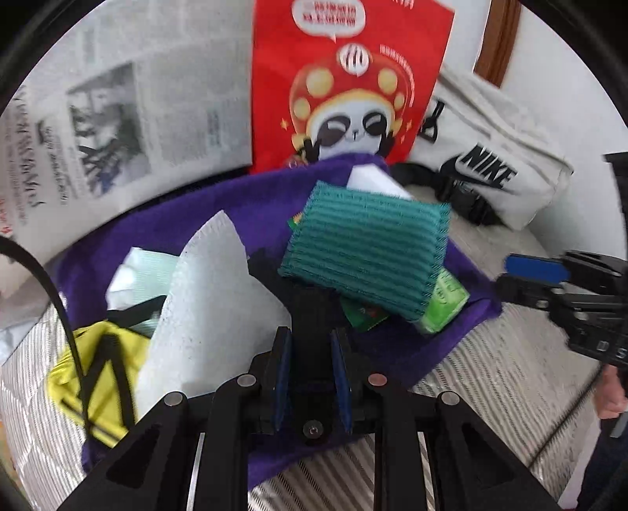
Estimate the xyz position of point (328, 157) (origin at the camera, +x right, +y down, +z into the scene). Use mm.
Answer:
(20, -125, 242)

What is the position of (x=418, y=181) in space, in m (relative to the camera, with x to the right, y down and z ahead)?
(0.158, -0.134, 0.310)

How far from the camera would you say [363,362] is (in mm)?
90

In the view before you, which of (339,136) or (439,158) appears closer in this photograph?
(339,136)

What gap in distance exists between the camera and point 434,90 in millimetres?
219

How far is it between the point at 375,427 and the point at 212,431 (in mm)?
51

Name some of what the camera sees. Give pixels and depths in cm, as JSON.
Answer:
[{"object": "striped bed cover", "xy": [491, 377], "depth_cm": 16.3}, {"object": "white Nike bag", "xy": [495, 157], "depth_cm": 23.8}, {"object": "newspaper", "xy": [130, 118], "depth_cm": 11.6}, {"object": "white block", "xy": [373, 179], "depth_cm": 20.4}, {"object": "teal ribbed cloth", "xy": [365, 248], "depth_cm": 17.0}, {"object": "white paper sheet", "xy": [212, 299], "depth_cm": 9.3}]

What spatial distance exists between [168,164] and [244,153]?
0.235 ft

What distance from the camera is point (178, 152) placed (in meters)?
0.162

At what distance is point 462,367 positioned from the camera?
0.167 m

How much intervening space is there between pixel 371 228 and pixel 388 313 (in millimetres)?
63

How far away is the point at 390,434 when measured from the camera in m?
0.053

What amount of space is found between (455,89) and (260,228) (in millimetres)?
317

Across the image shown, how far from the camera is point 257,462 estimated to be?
0.093m

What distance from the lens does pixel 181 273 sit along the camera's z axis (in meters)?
0.090

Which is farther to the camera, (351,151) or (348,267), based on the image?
(351,151)

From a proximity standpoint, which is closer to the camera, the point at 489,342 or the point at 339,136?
the point at 489,342

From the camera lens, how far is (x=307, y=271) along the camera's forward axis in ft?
0.598
